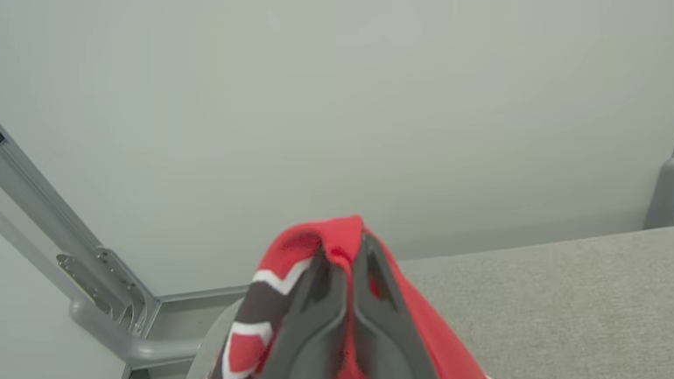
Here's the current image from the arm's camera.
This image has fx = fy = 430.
> Okay, the surface at (84, 214) versus the surface at (572, 308): which one's closer to the camera?
The surface at (572, 308)
> What's the distance between the surface at (420, 105) and the surface at (572, 308)?
12.9 inches
> Depth to the surface at (525, 4), please.
19.9 inches
> How far from the camera would you say the surface at (386, 50) is?
21.4 inches
